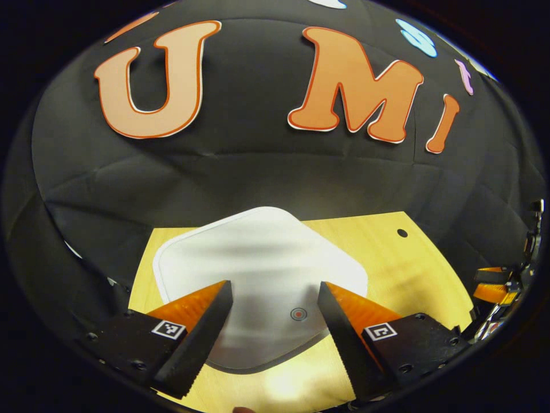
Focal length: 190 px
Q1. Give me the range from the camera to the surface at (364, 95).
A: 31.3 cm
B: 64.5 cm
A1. A

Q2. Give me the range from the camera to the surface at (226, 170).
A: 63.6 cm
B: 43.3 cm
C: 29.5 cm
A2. B

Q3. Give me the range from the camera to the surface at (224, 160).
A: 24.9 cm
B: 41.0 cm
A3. B

